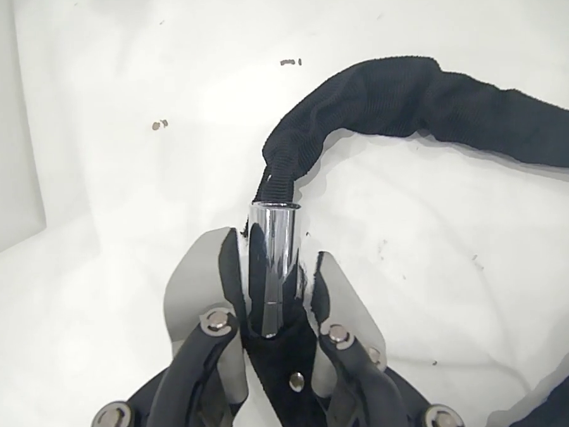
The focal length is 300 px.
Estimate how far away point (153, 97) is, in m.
0.172
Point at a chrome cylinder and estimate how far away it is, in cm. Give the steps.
Position in the image: (275, 280)
Endpoints: (275, 203), (275, 335)
Size in the image = 335 − 203 = 132 px
True size ≈ 4.7 cm
Distance from the camera = focal length × true size ÷ size in the image = 300 × 4.7 ÷ 132 = 10.7 cm
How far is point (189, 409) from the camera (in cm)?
6.7
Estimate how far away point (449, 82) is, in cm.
12.8
